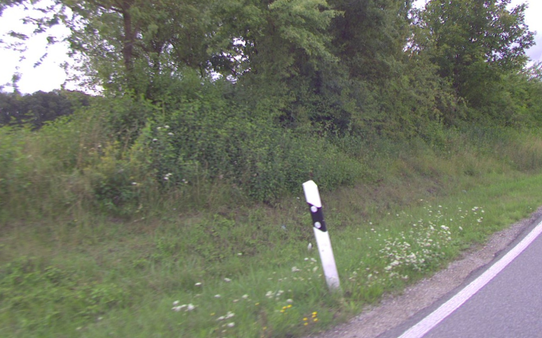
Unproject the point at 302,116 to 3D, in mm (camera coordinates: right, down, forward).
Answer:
(861, -1366, 11401)

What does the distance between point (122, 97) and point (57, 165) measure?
2542mm

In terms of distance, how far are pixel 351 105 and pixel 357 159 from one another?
4.96 feet

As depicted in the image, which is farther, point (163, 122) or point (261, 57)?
point (261, 57)

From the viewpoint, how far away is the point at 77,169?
6351 mm

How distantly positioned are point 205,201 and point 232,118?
3065mm

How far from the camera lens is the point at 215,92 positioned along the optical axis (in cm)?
993

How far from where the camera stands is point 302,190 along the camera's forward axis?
8.50 metres

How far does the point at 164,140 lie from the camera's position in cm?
715

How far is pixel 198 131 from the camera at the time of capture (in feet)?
25.2

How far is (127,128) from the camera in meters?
7.88

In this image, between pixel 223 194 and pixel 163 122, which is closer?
pixel 223 194

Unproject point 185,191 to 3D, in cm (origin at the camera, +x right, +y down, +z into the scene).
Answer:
(-134, 33, 681)

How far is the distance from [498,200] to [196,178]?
23.0ft

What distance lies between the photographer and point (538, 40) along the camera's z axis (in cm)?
1910

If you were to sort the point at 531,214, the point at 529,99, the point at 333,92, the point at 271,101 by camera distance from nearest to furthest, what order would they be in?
the point at 531,214 < the point at 271,101 < the point at 333,92 < the point at 529,99

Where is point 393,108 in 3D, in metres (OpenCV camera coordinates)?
(4.54, -2.15, 15.36)

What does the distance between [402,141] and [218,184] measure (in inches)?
364

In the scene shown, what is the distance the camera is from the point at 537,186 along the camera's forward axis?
1172 centimetres

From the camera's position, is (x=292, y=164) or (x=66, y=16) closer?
(x=66, y=16)

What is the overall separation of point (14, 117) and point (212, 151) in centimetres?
314

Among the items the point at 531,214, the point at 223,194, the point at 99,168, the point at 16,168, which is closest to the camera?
the point at 16,168

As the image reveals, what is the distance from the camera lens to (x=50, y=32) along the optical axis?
7155 mm
